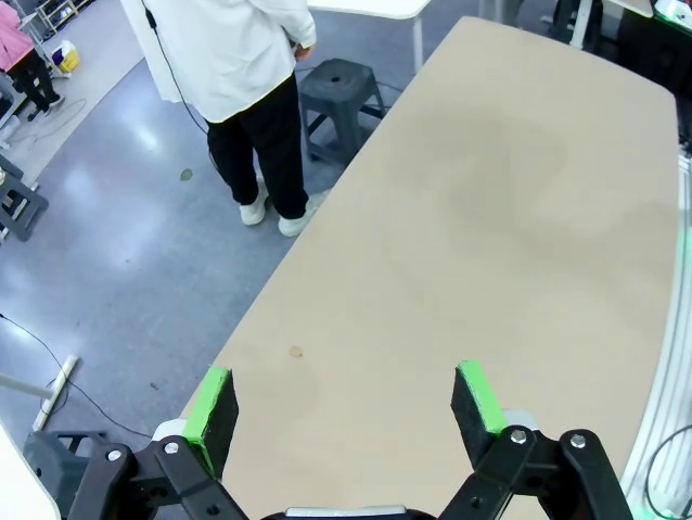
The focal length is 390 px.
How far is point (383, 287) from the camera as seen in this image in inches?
22.40

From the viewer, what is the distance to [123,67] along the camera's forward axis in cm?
276.8

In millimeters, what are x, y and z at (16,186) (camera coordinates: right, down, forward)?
(-2146, -492, 1889)

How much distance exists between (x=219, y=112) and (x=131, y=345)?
45.70 inches

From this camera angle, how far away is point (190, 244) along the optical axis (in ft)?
5.826

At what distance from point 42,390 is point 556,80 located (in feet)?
7.503

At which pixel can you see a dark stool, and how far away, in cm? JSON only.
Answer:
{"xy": [341, 90], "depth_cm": 147.9}

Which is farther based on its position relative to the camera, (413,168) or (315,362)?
(413,168)

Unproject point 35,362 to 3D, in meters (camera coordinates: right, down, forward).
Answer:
(-1.696, 0.549, 1.616)

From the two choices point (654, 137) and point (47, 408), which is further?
point (47, 408)

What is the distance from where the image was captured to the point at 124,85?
2.639m

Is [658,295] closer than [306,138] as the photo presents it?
Yes

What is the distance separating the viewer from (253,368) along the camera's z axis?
1.774 feet

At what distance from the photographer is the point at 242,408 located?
516 mm

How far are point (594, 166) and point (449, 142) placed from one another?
28.1 cm

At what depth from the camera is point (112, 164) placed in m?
2.173

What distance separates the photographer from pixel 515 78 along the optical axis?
0.740 metres

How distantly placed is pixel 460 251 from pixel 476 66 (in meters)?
0.477
